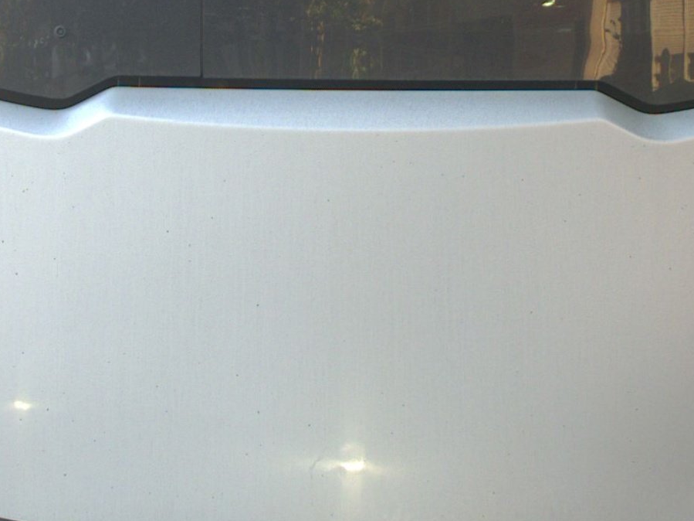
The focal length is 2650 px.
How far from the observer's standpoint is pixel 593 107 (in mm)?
5882

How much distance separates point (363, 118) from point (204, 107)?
0.36 meters

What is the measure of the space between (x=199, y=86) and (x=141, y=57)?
148 millimetres

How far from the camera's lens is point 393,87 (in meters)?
5.90

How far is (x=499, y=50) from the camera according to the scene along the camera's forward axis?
5.86 metres

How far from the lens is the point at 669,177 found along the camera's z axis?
233 inches

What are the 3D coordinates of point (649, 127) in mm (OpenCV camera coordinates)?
(665, -291, 5872)

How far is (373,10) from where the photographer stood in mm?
5855

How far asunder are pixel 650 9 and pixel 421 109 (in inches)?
21.7

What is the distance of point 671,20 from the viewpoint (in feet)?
19.4

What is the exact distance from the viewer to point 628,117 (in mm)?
5918

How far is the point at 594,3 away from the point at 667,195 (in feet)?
1.48

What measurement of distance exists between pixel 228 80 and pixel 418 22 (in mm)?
439

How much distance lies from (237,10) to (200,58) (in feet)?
0.44

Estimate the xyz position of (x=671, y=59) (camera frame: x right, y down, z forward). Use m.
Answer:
(0.72, -0.44, 5.92)

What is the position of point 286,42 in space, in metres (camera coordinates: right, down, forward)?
(-0.13, -0.48, 5.83)

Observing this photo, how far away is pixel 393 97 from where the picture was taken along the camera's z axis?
5.85m

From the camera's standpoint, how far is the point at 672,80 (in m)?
5.89
